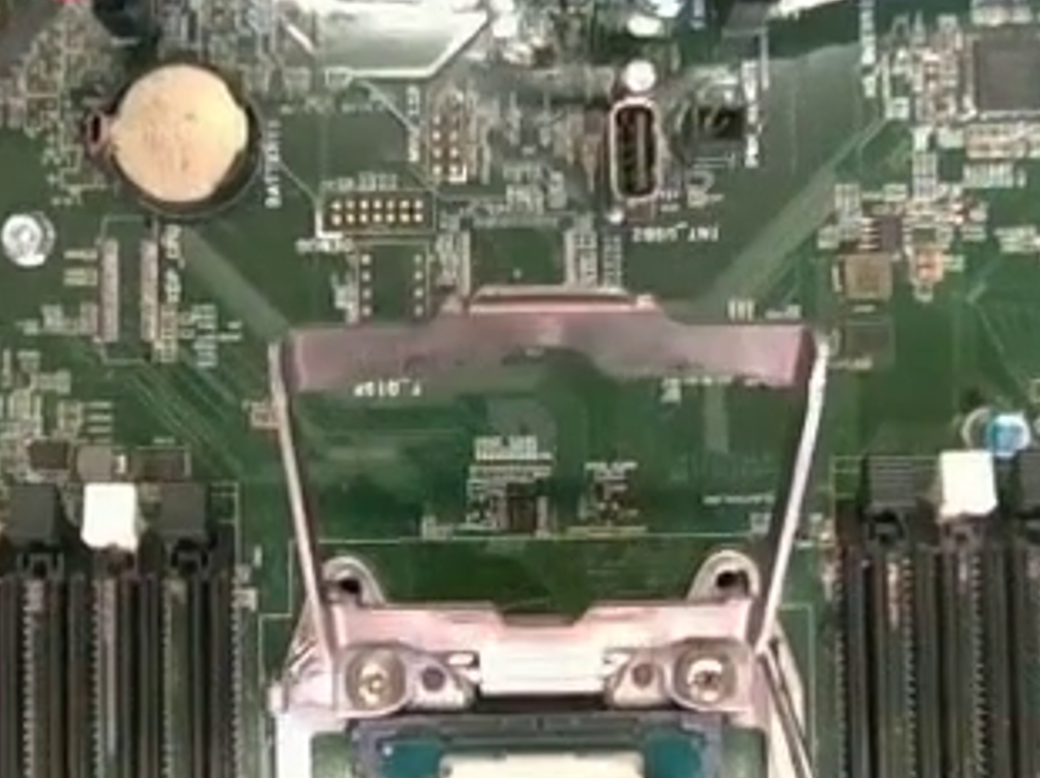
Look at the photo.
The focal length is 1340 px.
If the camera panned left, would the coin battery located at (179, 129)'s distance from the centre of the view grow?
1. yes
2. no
2
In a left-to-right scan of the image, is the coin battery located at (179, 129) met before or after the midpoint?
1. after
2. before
2
